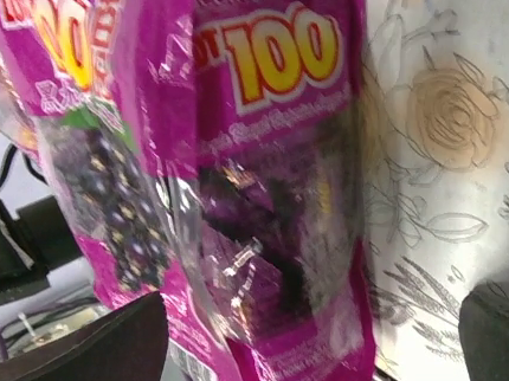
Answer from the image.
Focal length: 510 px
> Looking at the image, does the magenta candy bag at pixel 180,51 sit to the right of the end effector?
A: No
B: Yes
A
